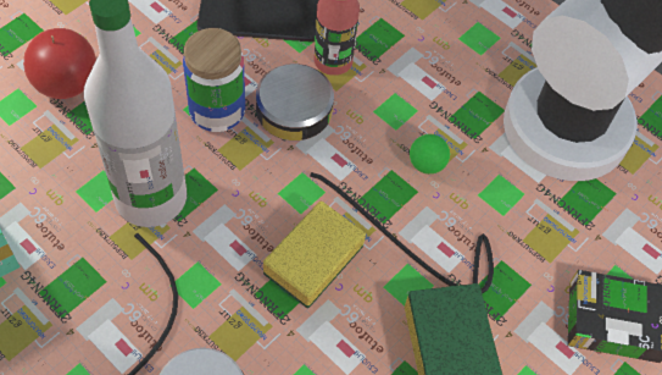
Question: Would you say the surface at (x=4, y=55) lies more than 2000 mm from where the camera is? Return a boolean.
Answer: false

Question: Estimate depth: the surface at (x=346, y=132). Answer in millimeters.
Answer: 1016

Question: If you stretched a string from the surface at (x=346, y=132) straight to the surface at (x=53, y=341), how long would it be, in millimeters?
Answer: 378

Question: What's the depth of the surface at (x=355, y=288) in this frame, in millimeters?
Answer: 923

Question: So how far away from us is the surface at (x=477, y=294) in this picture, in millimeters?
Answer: 887

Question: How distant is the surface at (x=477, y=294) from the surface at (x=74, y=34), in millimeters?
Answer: 502

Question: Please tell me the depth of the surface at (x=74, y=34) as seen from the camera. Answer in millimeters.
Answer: 981

